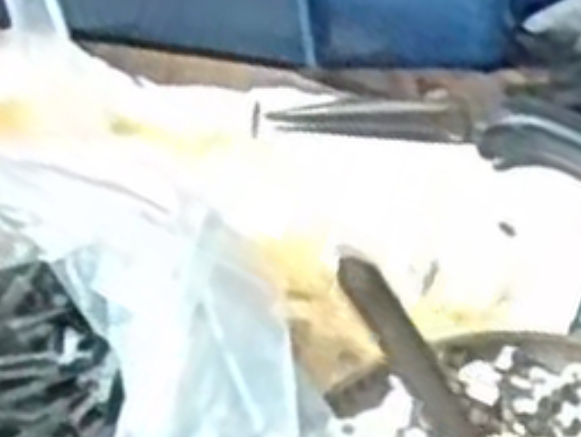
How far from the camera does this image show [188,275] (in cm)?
36.8

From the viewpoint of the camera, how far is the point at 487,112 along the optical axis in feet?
1.46

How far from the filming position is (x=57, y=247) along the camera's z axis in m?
0.37

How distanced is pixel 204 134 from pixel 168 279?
0.377 feet

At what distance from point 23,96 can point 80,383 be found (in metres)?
0.14

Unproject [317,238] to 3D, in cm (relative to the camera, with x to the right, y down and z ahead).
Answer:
(0.7, 0.5, 44.1)

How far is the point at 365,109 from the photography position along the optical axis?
468 millimetres

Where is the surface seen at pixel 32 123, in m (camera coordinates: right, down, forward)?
(-0.072, -0.027, 0.480)

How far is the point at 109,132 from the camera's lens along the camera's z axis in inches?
18.88

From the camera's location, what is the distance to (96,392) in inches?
14.34

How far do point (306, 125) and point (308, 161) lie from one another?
0.01 meters

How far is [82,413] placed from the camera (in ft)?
1.19

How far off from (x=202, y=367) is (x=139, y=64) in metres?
0.17

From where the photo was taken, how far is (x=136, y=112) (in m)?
0.49

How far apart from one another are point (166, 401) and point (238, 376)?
0.02 meters

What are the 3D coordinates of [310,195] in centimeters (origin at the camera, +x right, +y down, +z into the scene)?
(0.6, -0.6, 45.5)

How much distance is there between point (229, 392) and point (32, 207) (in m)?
0.07

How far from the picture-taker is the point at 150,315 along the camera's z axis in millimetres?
365
